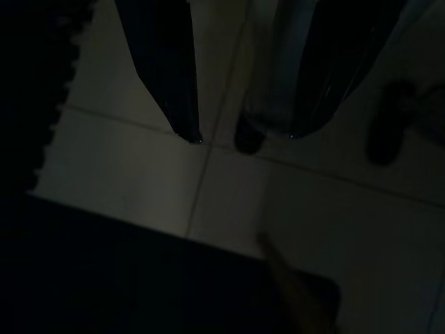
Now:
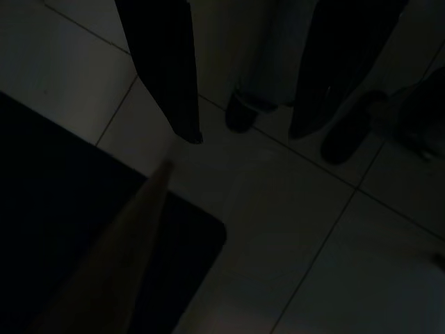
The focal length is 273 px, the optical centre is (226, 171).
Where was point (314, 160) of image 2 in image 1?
[409, 195]
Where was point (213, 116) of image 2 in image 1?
[295, 179]
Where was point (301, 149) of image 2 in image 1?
[392, 188]
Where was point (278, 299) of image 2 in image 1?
out of view
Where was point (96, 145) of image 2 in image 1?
[186, 237]
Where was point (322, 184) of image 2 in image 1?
[424, 216]
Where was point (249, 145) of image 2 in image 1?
[339, 198]
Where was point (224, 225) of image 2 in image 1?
[335, 282]
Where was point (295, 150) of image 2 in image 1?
[387, 190]
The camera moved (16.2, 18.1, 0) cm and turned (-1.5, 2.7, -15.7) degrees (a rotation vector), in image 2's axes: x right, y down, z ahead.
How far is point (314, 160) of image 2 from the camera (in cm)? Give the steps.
Same point in image 1: (409, 195)
Lens distortion: small
With the camera's turn undone = (409, 195) rotated by (1.5, -2.7, 15.7) degrees = (379, 233)
Parallax in y = 233 − 160 = 73 px
Pixels from centre = 233 − 171 = 62 px
Depth = (focal length × move down − pixels from centre × move ahead) ÷ parallax = (273 × 18.1 − 62 × 0) ÷ 73 = (4941.3 − 0) ÷ 73 = 4941.3 ÷ 73 = 67.7 cm
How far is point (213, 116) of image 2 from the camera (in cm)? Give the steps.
Same point in image 1: (295, 179)
Lens distortion: small
With the camera's turn undone = (295, 179) rotated by (1.5, -2.7, 15.7) degrees = (278, 188)
Parallax in y = 188 − 116 = 72 px
Pixels from centre = 188 − 171 = 17 px
Depth = (focal length × move down − pixels from centre × move ahead) ÷ parallax = (273 × 18.1 − 17 × 0) ÷ 72 = (4941.3 − 0) ÷ 72 = 4941.3 ÷ 72 = 68.6 cm
